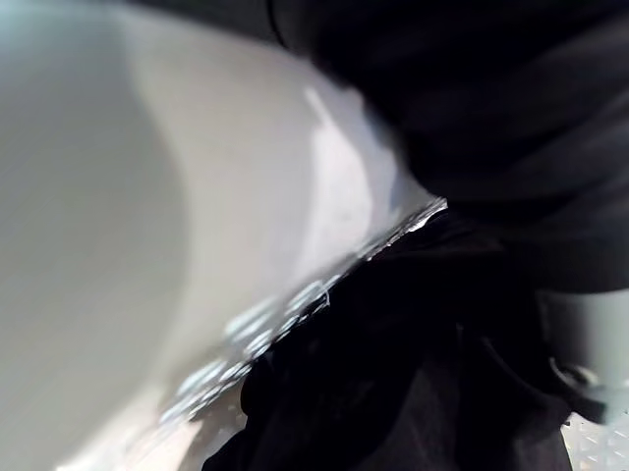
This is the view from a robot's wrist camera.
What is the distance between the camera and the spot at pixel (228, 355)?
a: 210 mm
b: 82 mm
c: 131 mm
b
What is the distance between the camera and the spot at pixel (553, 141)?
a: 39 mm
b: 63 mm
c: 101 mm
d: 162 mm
b
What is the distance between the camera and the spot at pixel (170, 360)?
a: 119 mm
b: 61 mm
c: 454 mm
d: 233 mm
b
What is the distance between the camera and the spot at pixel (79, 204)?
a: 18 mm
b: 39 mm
b
